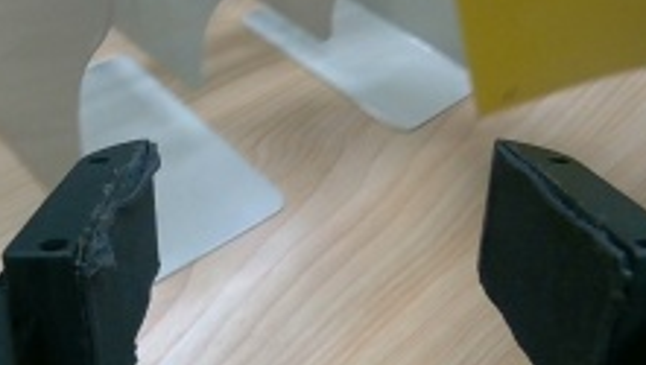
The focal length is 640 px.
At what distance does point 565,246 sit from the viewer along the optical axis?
0.268 feet

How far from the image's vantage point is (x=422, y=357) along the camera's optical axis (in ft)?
0.808

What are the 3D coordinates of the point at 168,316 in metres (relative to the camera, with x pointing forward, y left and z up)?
(0.235, 0.059, -0.051)

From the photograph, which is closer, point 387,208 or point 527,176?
point 527,176

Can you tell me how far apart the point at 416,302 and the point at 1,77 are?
7.56 inches

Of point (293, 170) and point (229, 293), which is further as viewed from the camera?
point (293, 170)

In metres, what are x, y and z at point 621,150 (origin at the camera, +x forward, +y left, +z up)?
(0.375, -0.169, 0.018)

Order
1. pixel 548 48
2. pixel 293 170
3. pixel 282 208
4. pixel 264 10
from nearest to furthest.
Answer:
pixel 548 48 → pixel 282 208 → pixel 293 170 → pixel 264 10

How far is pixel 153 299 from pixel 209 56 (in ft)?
0.554

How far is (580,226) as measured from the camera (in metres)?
0.079

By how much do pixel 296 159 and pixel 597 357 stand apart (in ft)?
0.802

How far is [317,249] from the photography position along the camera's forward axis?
0.899 feet

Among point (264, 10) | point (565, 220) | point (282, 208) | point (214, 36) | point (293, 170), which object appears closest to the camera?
point (565, 220)

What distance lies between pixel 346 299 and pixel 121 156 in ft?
0.580

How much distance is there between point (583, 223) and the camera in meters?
0.079

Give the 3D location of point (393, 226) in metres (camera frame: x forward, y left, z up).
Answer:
(0.294, -0.032, -0.020)

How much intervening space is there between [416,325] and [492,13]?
0.400ft

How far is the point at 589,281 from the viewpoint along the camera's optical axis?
7.7 centimetres

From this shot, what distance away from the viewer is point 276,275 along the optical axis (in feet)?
0.853

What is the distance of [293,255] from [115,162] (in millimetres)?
181

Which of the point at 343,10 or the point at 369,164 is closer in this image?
the point at 369,164

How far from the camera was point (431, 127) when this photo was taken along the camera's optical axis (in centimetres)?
35.5

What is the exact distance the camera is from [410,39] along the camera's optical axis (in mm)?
417
